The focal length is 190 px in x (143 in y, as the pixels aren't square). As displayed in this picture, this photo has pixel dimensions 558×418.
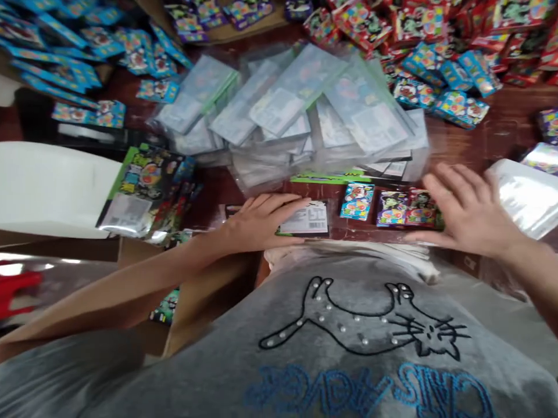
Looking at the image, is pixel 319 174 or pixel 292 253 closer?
pixel 319 174

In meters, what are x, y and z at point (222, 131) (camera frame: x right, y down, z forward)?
(-0.097, -0.186, 0.381)

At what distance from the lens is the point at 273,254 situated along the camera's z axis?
412 mm

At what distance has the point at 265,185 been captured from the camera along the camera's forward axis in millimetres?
371

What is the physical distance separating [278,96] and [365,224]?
1.047ft

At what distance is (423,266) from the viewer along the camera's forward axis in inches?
11.40

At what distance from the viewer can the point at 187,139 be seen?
0.423 meters

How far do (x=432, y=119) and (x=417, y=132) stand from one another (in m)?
0.038

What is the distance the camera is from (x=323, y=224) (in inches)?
12.14

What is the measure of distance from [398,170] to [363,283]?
234 millimetres

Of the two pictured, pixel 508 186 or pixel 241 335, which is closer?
pixel 241 335

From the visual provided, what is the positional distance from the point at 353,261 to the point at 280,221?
0.456 feet

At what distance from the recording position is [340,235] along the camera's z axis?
0.320 metres

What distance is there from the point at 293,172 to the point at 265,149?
0.068 m

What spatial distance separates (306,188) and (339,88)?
0.216 m

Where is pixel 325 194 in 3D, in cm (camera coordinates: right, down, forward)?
(8.4, -3.5, 33.1)

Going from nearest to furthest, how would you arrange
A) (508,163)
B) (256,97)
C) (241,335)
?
(241,335) < (508,163) < (256,97)

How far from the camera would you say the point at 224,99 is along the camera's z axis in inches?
15.32

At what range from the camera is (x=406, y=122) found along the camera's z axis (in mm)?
250

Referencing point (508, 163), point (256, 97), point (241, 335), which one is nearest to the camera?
point (241, 335)

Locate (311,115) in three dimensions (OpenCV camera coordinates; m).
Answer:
(0.054, -0.204, 0.308)

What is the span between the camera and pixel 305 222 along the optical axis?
318mm
